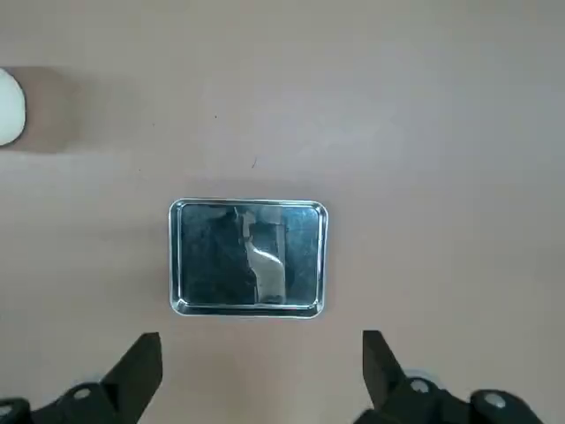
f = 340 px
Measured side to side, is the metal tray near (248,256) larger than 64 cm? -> nope
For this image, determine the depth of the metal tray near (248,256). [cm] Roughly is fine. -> The metal tray near (248,256) sits about 59 cm away.
